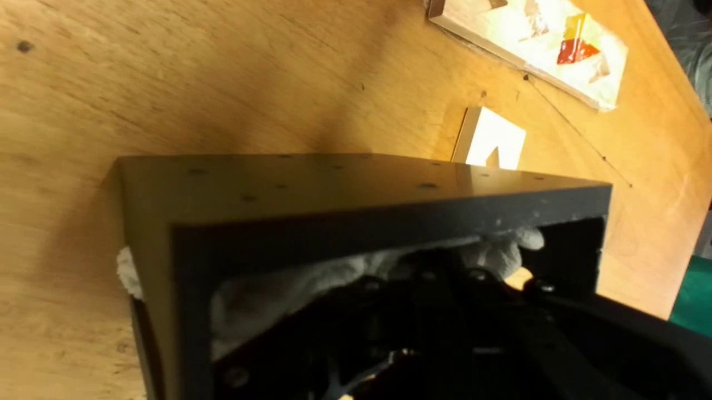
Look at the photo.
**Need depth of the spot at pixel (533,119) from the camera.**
Maybe 320 mm.

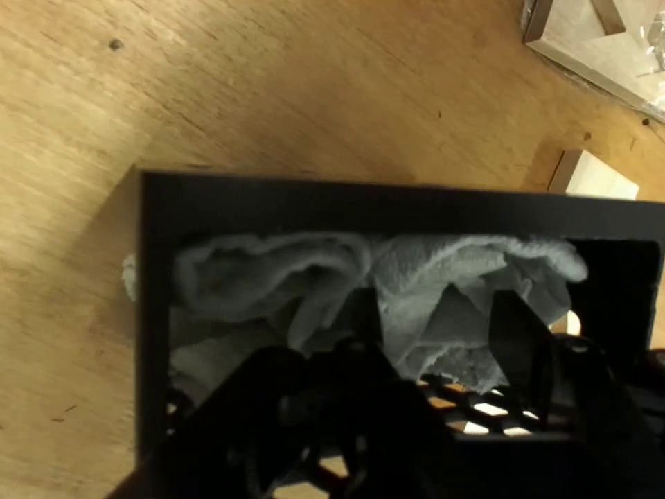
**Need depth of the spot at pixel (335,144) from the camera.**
Maybe 238 mm.

